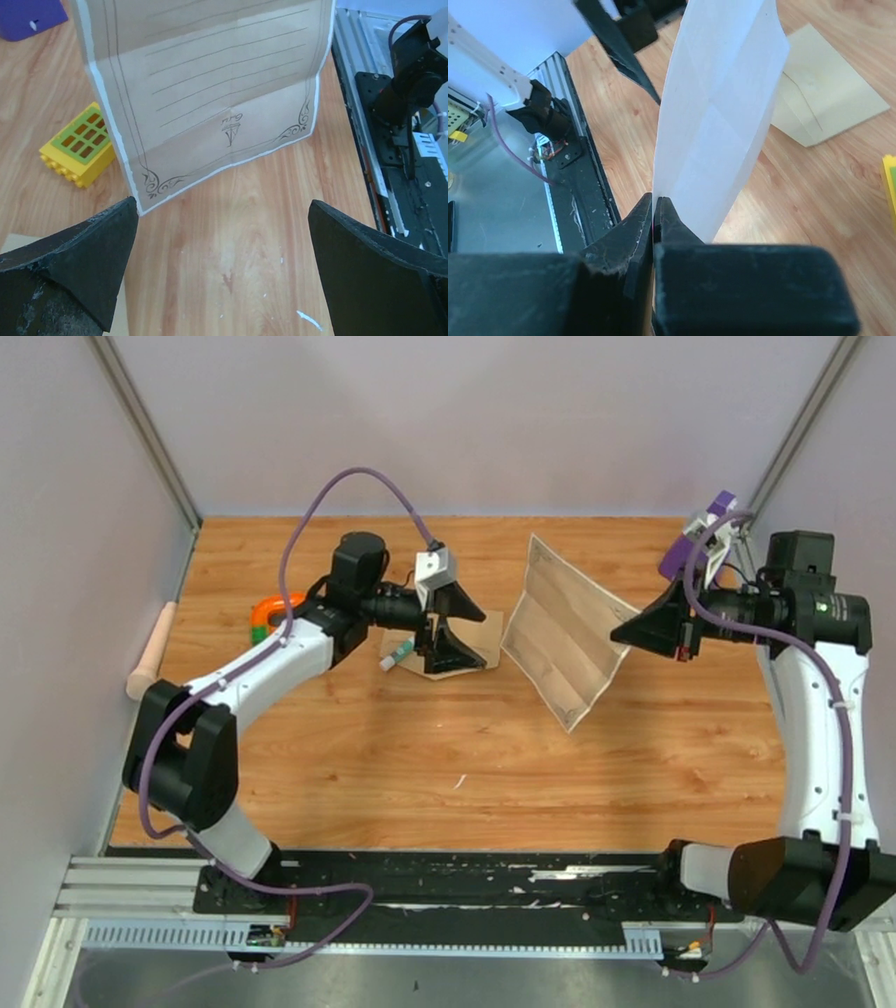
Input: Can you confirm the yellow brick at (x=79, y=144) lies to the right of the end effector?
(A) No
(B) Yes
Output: (A)
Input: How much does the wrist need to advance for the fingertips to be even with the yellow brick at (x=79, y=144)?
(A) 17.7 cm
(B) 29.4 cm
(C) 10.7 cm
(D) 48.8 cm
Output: (A)
